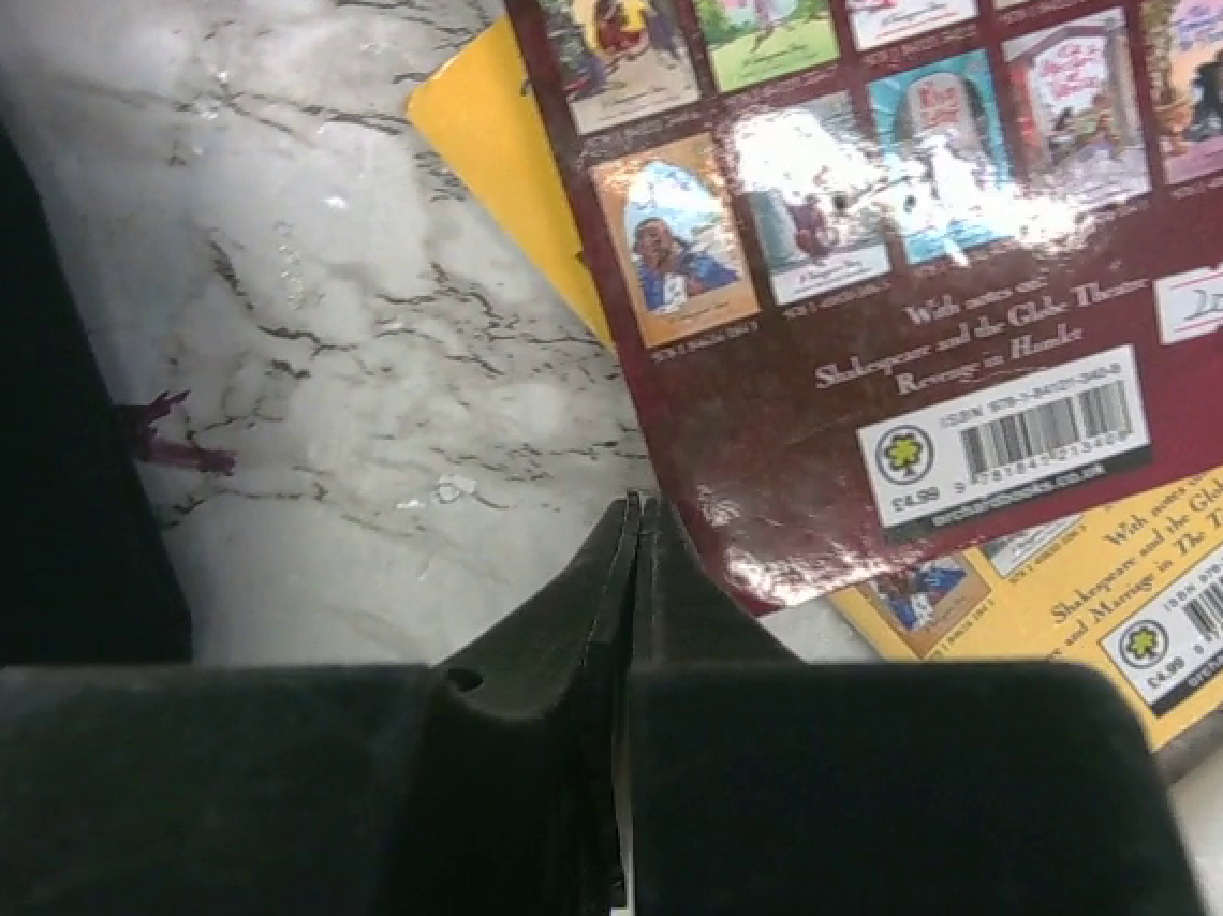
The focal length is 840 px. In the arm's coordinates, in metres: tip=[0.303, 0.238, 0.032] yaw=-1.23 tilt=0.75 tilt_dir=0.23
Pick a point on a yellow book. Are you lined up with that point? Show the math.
Yellow book: at (1174, 588)
Spot straight below the gripper: (645, 521)
Error right in the picture ≈ 0.112 m
Error up in the picture ≈ -0.023 m
Picture right, in the arm's axes = (cos(yaw), sin(yaw)) = (cos(-1.23), sin(-1.23)) = (0.334, -0.942)
Picture up, in the arm's axes = (-sin(yaw), cos(yaw)) = (0.942, 0.334)
Move = error right * picture right + error up * picture up = 0.112 * (0.334, -0.942) + (-0.023) * (0.942, 0.334) = (0.016, -0.113) m
New position = tip + move = (0.303, 0.238) + (0.016, -0.113) = (0.319, 0.125) m
Length of the move = sqrt(0.016^2 + (-0.113)^2) = 0.114 m
Lined up (within 0.02 m)? 0.114 >= 0.02, so no
